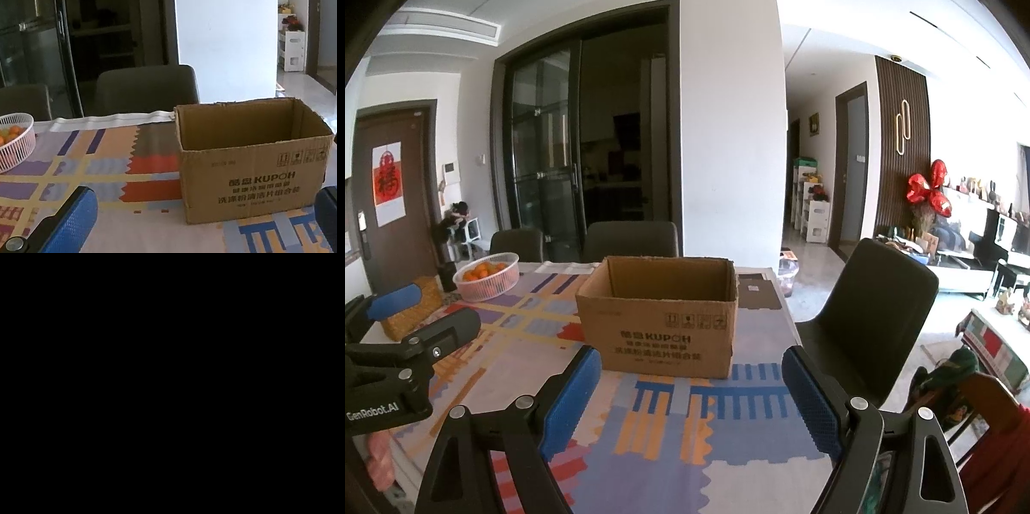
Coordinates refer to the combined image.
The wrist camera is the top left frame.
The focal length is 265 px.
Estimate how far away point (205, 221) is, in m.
0.403
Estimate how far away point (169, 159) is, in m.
0.585
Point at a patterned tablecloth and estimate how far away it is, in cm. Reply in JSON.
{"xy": [145, 251], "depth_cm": 35.7}
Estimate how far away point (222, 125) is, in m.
0.489
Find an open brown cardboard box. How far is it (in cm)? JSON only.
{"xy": [252, 161], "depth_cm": 35.6}
